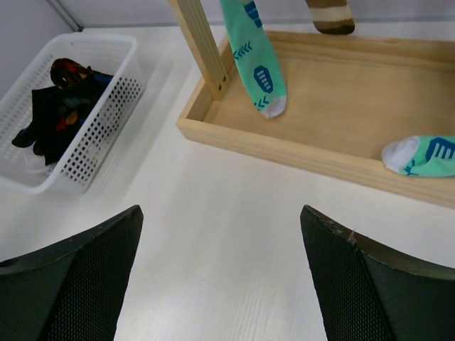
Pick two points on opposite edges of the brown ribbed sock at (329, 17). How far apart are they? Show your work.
Actual size ≈ 6.1 cm
Edges: (312, 17), (352, 17)
Size in the image = 352 − 312 = 40 px
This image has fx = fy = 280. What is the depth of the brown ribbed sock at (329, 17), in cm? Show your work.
Depth = focal length × actual size ÷ size in the image = 280 × 6.1 ÷ 40 = 42.7 cm
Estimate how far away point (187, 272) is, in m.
0.41
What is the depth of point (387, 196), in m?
0.38
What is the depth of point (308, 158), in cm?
39.3
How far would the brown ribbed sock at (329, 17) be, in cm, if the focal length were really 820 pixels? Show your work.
Depth = focal length × actual size ÷ size in the image = 820 × 6.1 ÷ 40 = 125.0 cm
